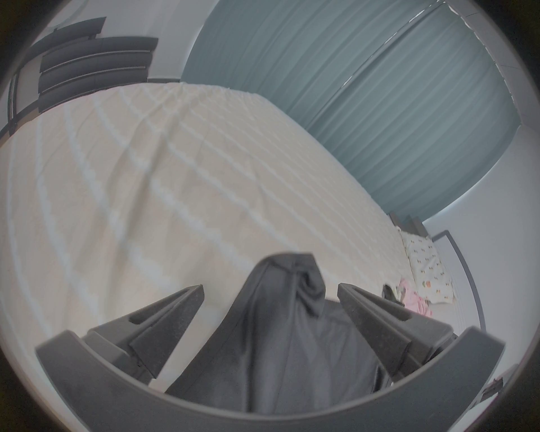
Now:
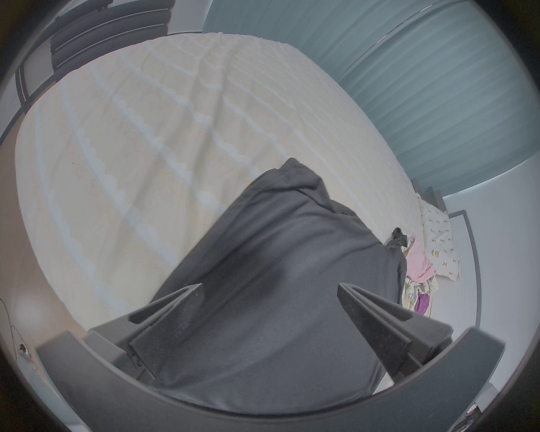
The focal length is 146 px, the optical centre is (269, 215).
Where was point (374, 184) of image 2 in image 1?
[355, 246]
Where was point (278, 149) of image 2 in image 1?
[223, 253]
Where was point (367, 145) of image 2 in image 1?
[342, 197]
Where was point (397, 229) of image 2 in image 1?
[386, 287]
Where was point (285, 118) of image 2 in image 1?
[239, 196]
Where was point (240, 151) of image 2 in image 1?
[165, 271]
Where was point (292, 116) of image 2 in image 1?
[250, 189]
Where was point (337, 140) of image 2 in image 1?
[308, 206]
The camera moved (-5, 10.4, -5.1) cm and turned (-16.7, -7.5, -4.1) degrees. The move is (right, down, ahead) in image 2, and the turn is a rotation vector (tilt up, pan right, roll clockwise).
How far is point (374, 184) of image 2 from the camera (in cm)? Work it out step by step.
Match in image 1: (355, 246)
Lens distortion: too large to triangulate
Depth ≈ 41.9 cm
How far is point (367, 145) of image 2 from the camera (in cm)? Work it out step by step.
Match in image 1: (342, 197)
Lens distortion: too large to triangulate
Depth ≈ 52.1 cm
